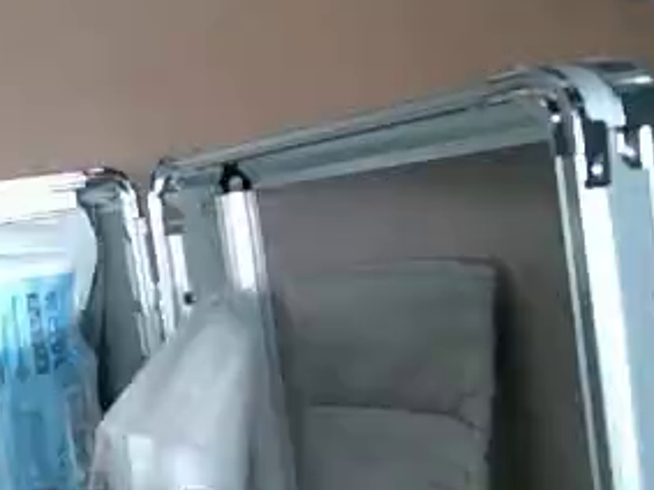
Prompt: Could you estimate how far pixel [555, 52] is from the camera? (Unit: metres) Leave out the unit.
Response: 0.611

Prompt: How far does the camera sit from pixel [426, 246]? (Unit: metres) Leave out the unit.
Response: 0.253

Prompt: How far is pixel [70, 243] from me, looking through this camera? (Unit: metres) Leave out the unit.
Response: 0.309

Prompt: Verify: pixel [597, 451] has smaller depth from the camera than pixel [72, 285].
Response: Yep.

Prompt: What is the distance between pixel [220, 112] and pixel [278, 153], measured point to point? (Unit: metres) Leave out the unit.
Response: 0.182

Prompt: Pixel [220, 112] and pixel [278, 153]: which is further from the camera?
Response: pixel [220, 112]

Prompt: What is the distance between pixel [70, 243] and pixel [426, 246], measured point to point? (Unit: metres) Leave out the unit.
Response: 0.130

